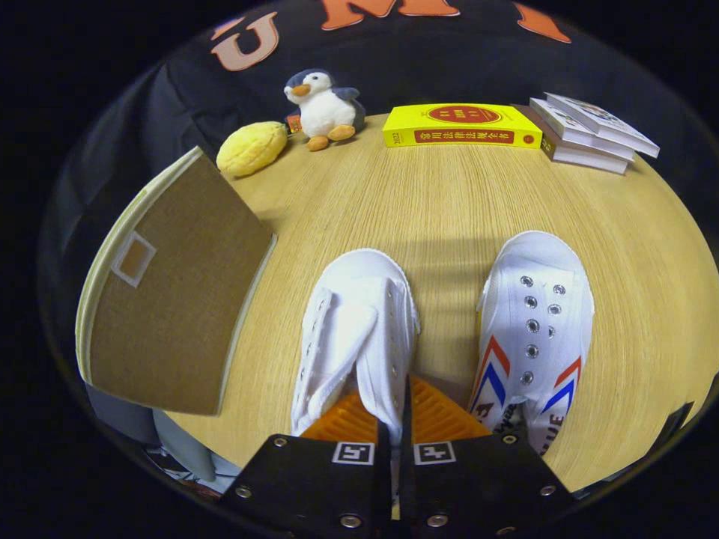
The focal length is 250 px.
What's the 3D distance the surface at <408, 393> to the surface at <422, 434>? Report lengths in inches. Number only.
1.5

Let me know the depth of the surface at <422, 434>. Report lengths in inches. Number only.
2.9

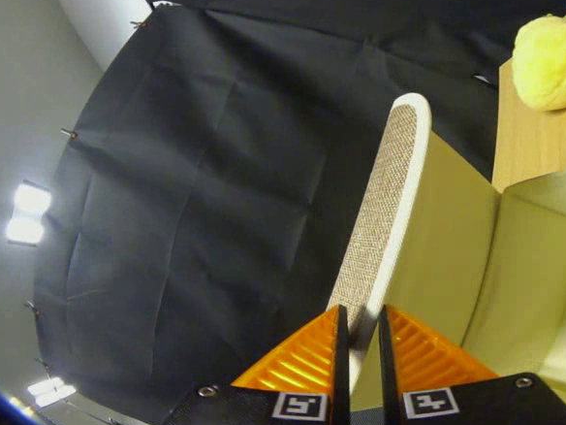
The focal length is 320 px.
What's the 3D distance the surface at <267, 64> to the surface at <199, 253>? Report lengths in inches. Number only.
28.3

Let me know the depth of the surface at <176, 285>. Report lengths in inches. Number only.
36.6

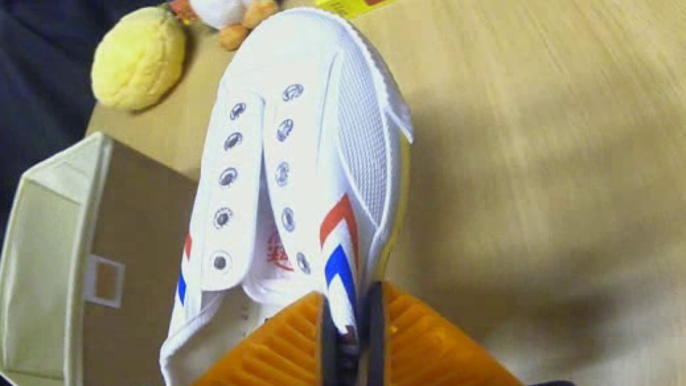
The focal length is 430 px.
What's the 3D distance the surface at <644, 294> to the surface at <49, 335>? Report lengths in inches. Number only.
20.4

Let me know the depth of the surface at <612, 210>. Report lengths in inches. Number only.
10.0

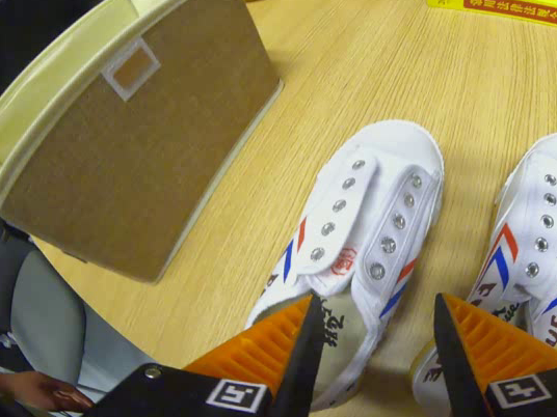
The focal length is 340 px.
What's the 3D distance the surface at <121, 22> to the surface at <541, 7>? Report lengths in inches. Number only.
20.3

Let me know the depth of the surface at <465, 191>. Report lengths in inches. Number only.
9.0

